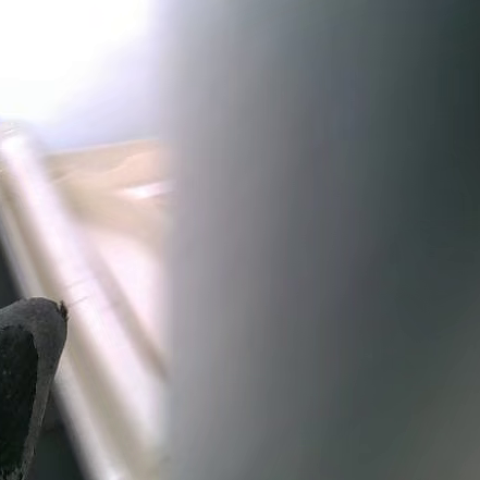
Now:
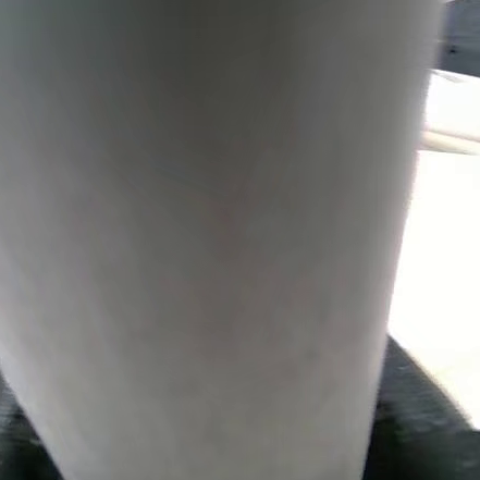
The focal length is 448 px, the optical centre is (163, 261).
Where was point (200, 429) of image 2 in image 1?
out of view
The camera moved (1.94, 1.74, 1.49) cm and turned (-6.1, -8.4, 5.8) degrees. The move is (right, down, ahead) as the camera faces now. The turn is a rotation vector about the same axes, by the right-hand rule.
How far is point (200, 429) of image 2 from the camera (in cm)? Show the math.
Same point in image 1: out of view, so can't triangulate
Depth by eye ≈ 5.5 cm
